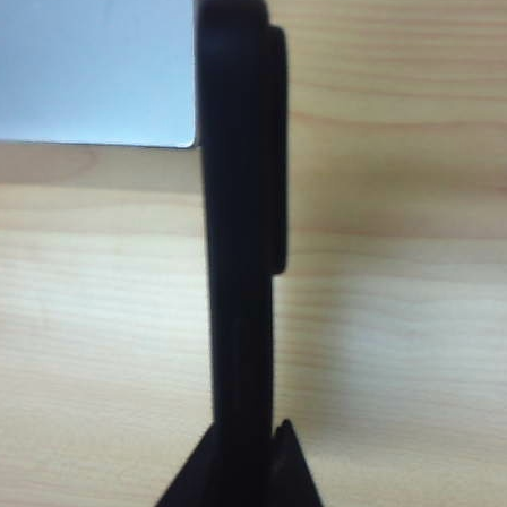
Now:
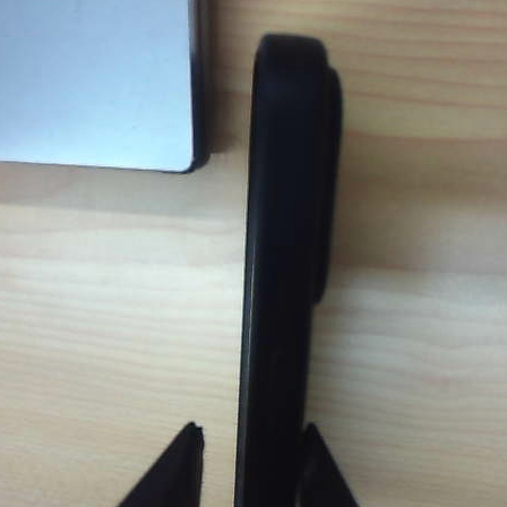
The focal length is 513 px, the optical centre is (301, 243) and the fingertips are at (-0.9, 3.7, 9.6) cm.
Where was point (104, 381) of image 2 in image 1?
[115, 343]
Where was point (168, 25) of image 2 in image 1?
[175, 27]
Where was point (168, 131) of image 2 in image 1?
[172, 113]
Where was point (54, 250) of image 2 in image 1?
[76, 225]
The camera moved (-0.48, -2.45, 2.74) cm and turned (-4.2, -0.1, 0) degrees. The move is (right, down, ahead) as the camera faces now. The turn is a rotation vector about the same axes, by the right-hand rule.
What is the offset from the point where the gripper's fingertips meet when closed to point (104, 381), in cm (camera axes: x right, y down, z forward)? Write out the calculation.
In image 1: (115, 343)
Lens distortion: small
Without the rotation = (115, 343) rotated by (4.2, 0.1, 0) degrees = (118, 304)
Shift in y = 304 − 381 = -77 px
Pixels from centre = 304 − 243 = 61 px
Depth = (focal length × move down − pixels from centre × move ahead) / shift = (513 × (-2.45) − 61 × 2.74) / (-77) = (-1256.85 − 167.14) / (-77) = -1423.99 / (-77) = 18.5 cm
Right of the camera = (x − centre x) × depth / focal length = (104 − 301) × 18.5 / 513 = -7.1 cm
Down from the camera = (y − centre y) × depth / focal length = (381 − 243) × 18.5 / 513 = 5.0 cm
From the fingertips = (right, down, depth) − fingertips = (-7.1, 5.0, 18.5) − (-0.9, 3.7, 9.6) = (-6.2, 1.3, 8.9) cm
If I closed now, would that point be between the fingertips? no
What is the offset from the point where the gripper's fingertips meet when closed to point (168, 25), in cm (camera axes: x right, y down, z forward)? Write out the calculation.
In image 1: (175, 27)
Lens distortion: small
Without the rotation = (175, 27) rotated by (4.2, 0.1, 0) degrees = (172, -19)
Shift in y = -19 − 25 = -44 px
Pixels from centre = -19 − 243 = -262 px
Depth = (focal length × move down − pixels from centre × move ahead) / shift = (513 × (-2.45) − (-262) × 2.74) / (-44) = (-1256.85 − (-717.88)) / (-44) = -538.97 / (-44) = 12.2 cm
Right of the camera = (x − centre x) × depth / focal length = (168 − 301) × 12.2 / 513 = -3.2 cm
Down from the camera = (y − centre y) × depth / focal length = (25 − 243) × 12.2 / 513 = -5.2 cm
From the fingertips = (right, down, depth) − fingertips = (-3.2, -5.2, 12.2) − (-0.9, 3.7, 9.6) = (-2.3, -8.9, 2.6) cm
If I closed now, would that point be between the fingertips? no
